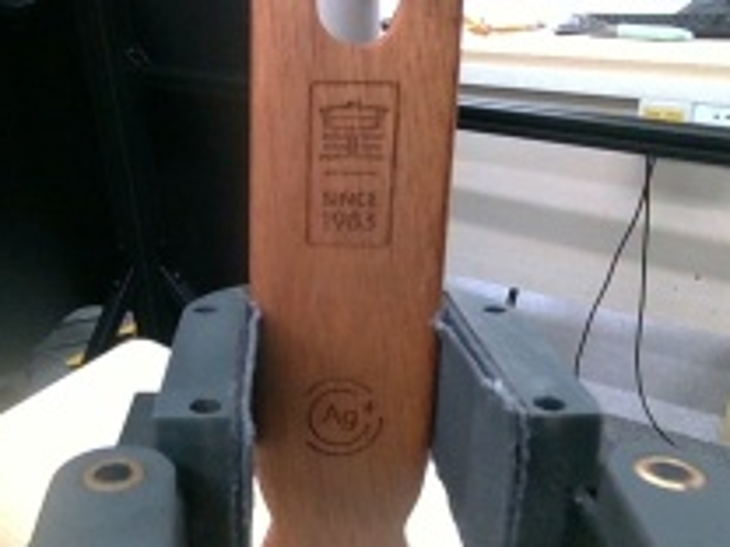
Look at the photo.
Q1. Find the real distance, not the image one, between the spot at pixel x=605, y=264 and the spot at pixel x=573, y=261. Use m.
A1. ~0.07m

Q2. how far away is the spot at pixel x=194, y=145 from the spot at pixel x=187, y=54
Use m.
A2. ~0.19m

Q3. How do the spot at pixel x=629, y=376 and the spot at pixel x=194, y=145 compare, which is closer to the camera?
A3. the spot at pixel x=194, y=145

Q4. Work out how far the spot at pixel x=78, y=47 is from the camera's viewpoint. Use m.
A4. ~1.58m

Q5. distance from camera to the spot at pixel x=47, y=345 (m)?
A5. ~1.73m

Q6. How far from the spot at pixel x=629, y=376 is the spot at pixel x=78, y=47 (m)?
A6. ~1.46m

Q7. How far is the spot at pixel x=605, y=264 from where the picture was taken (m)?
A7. ~1.65m

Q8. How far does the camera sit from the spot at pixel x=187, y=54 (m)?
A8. ~1.54m

